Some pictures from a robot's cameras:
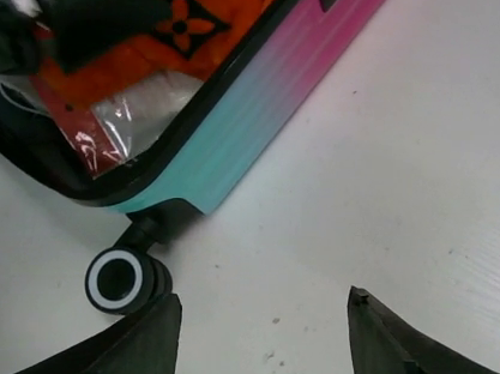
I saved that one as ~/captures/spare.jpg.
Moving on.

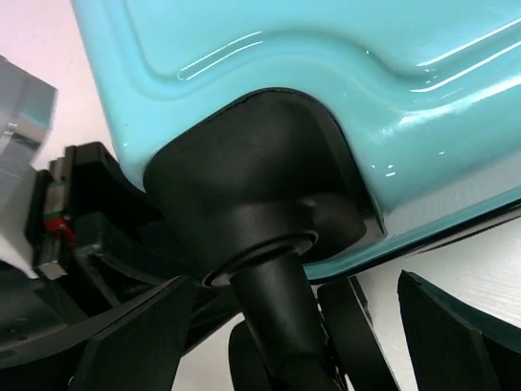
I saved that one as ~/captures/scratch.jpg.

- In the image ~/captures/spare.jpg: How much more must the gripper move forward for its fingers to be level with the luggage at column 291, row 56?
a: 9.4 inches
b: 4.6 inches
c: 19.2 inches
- a
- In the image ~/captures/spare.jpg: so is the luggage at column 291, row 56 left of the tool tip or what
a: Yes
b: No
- b
